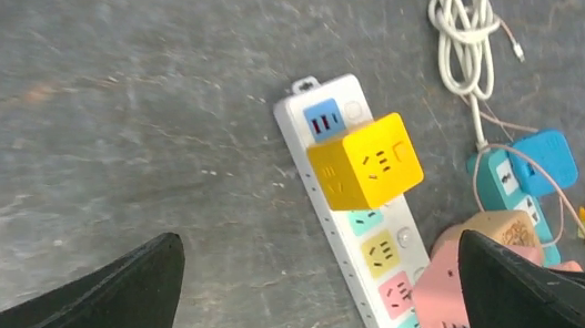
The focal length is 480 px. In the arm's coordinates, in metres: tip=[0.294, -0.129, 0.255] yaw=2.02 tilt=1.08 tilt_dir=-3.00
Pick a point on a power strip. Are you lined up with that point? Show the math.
Power strip: pixel (349, 106)
Spot straight below the gripper: (162, 242)
Gap right in the image ≈ 0.148 m
Gap up in the image ≈ 0.115 m
Image right, in the arm's axes = (cos(yaw), sin(yaw)) = (cos(2.02), sin(2.02)) = (-0.434, 0.901)
Image up, in the arm's axes = (-sin(yaw), cos(yaw)) = (-0.901, -0.434)
Move = gap right × image right + gap up × image up = 0.148 × (-0.434, 0.901) + 0.115 × (-0.901, -0.434) = (-0.168, 0.083) m
Goal = tip + move = (0.294, -0.129) + (-0.168, 0.083) = (0.126, -0.046) m
Distance to move = √((-0.168)² + 0.083²) = 0.187 m
Lined up (within 0.02 m)? 0.187 ≥ 0.02, so no
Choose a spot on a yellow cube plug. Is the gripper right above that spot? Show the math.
Yellow cube plug: pixel (366, 160)
Spot straight below the gripper: (162, 242)
Gap right in the image ≈ 0.127 m
Gap up in the image ≈ 0.059 m
Image right, in the arm's axes = (cos(yaw), sin(yaw)) = (cos(2.02), sin(2.02)) = (-0.434, 0.901)
Image up, in the arm's axes = (-sin(yaw), cos(yaw)) = (-0.901, -0.434)
Move = gap right × image right + gap up × image up = 0.127 × (-0.434, 0.901) + 0.059 × (-0.901, -0.434) = (-0.108, 0.089) m
Goal = tip + move = (0.294, -0.129) + (-0.108, 0.089) = (0.186, -0.040) m
Distance to move = √((-0.108)² + 0.089²) = 0.140 m
Lined up (within 0.02 m)? 0.140 ≥ 0.02, so no
